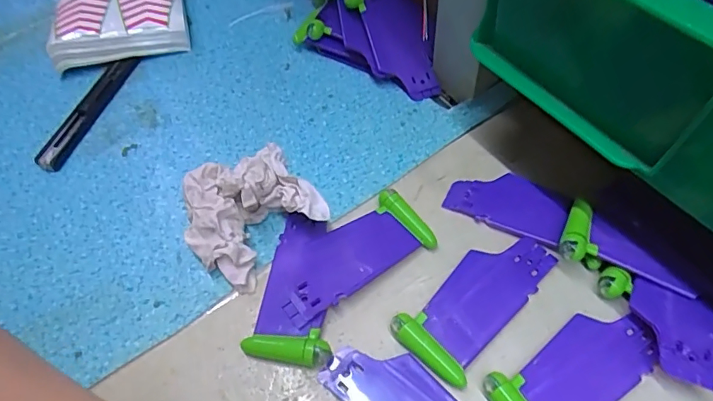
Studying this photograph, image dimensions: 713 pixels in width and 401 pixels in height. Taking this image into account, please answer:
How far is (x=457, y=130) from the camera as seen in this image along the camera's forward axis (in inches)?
12.97

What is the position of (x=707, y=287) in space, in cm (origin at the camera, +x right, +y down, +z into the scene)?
(16.9, 4.2, 24.3)

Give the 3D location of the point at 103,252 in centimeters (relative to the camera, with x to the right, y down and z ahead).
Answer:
(-14.7, 3.0, 28.9)

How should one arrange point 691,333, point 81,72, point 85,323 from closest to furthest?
point 691,333, point 85,323, point 81,72

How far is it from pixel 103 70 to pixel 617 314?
0.382 metres

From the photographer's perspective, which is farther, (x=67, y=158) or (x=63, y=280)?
(x=67, y=158)

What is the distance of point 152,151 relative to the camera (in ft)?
1.090

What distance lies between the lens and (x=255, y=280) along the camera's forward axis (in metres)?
0.275

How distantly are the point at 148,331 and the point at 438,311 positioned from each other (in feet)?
0.494

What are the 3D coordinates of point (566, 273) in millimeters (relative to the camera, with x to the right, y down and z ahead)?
(112, 39, 267)

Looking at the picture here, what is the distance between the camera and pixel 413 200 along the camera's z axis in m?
0.300

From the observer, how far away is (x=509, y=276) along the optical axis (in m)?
0.266

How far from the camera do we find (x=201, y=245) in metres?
0.272

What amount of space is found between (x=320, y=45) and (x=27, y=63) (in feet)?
0.737

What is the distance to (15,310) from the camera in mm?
271

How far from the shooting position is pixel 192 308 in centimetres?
26.7

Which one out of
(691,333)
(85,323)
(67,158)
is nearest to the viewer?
(691,333)

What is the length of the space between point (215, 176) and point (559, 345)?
0.660 feet

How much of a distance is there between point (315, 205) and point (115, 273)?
0.120m

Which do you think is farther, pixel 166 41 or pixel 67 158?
pixel 166 41

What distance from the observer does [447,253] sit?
27.9 centimetres

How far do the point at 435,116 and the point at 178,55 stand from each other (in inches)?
8.05
